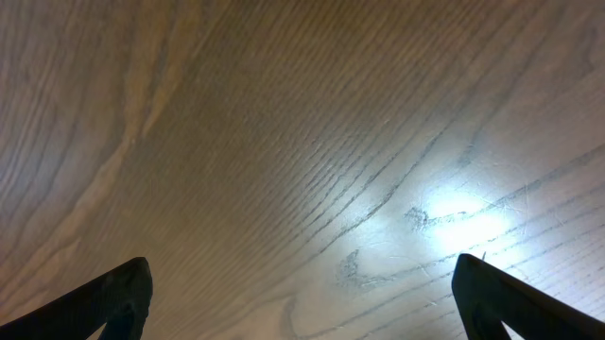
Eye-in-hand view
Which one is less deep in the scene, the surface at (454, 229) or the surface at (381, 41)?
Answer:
The surface at (381, 41).
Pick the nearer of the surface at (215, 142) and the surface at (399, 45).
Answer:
The surface at (399, 45).
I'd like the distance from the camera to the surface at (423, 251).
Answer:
About 227 mm.
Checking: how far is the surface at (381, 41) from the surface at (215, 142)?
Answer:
About 131 mm.
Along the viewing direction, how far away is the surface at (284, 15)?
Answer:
About 183 mm.
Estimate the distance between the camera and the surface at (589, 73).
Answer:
About 165 mm.
